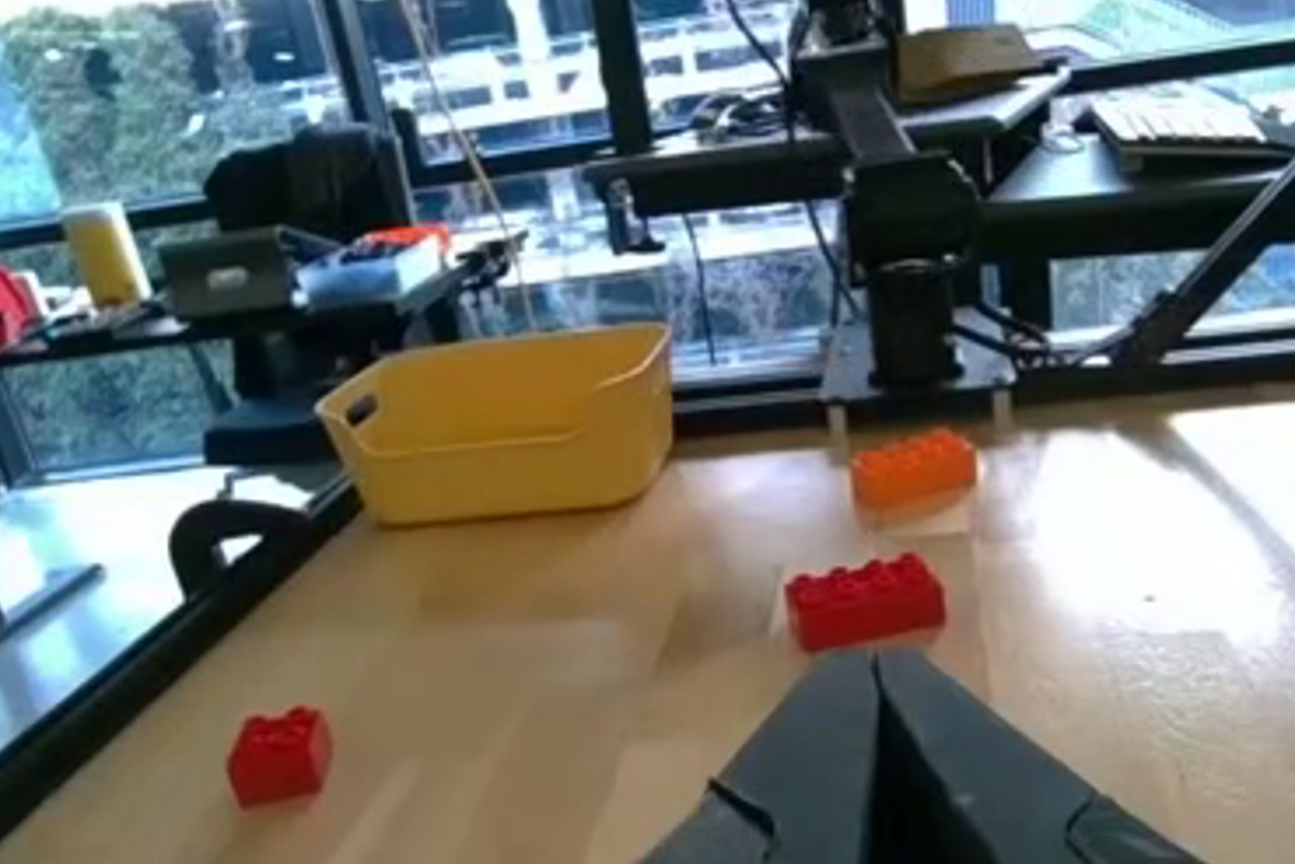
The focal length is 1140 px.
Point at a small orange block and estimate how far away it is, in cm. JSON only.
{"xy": [915, 470], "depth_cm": 63.1}
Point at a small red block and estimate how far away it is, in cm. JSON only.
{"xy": [278, 760], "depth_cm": 43.9}
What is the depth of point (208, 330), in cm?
214.8
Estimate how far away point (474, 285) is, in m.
2.382
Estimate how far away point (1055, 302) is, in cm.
115.5
